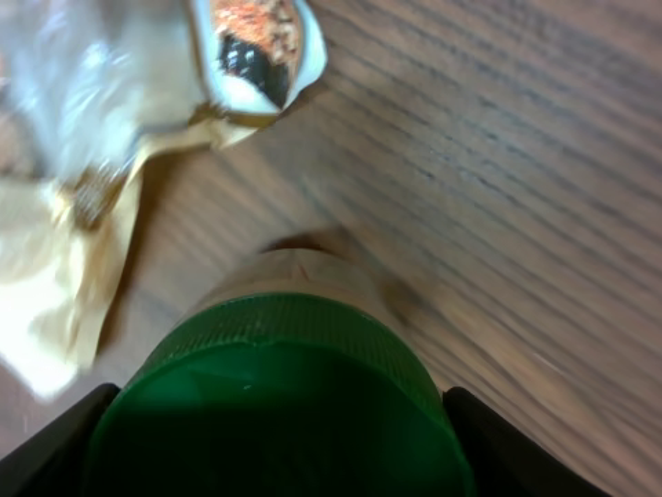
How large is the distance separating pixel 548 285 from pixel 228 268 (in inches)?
4.50

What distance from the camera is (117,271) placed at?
154 mm

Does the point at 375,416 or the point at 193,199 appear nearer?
the point at 375,416

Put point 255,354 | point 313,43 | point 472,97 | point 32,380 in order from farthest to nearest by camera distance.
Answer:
point 32,380, point 472,97, point 313,43, point 255,354

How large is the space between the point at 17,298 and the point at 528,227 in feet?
0.562

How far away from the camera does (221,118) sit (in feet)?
0.495

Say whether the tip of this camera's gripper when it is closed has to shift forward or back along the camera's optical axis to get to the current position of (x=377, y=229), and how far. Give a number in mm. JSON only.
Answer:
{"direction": "forward", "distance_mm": 67}

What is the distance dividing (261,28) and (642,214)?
0.137 metres

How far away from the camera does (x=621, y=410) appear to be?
167mm

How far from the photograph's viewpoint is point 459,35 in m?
0.149

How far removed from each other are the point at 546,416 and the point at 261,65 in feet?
0.522

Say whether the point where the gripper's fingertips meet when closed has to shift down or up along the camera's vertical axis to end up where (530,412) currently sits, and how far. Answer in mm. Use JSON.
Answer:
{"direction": "down", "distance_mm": 25}

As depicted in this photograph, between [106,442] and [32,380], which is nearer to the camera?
[106,442]

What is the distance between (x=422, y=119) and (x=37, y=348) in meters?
0.157

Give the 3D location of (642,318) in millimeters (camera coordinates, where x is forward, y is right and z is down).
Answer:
(160, 105, 24)

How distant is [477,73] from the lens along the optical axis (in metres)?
0.150

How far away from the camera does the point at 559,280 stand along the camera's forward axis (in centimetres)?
16.0

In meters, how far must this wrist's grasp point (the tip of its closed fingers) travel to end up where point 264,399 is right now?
0.030

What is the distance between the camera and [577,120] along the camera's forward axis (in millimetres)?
151

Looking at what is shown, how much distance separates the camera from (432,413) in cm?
6.9

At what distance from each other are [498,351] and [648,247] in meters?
0.059

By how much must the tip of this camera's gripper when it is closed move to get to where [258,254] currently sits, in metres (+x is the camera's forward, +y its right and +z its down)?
(0.070, -0.019, -0.032)

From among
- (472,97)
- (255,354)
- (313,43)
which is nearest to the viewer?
(255,354)

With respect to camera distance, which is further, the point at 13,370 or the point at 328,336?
the point at 13,370

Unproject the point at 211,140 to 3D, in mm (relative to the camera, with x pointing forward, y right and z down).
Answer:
(148, -40, -36)

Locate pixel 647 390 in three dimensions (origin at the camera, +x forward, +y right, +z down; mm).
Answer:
(165, 110, 49)

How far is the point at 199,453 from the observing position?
6.9 cm
